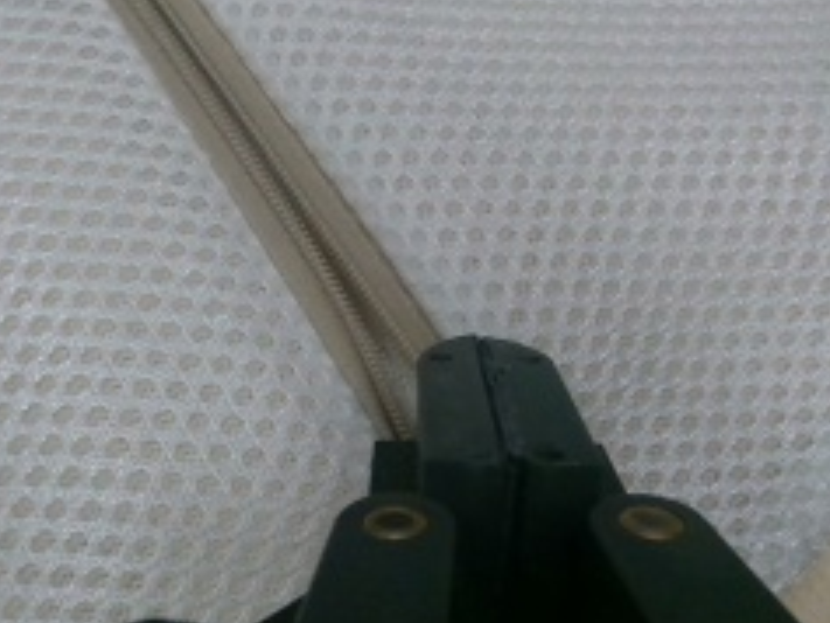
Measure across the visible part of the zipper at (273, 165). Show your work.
Real span ≈ 1.4 cm
Endpoints: (231, 192), (305, 146)
Span in pixels = sqrt((305 - 231)^2 + (192 - 146)^2) = 87 px
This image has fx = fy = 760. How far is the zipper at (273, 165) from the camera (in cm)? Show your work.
Depth = focal length * real span / span in pixels = 760 * 1.4 / 87 = 12.2 cm
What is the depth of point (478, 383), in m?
0.085
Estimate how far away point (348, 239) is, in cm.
11.9
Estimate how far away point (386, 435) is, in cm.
9.7
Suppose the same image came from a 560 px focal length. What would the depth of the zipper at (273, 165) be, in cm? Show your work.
Depth = focal length * real span / span in pixels = 560 * 1.4 / 87 = 9.0 cm
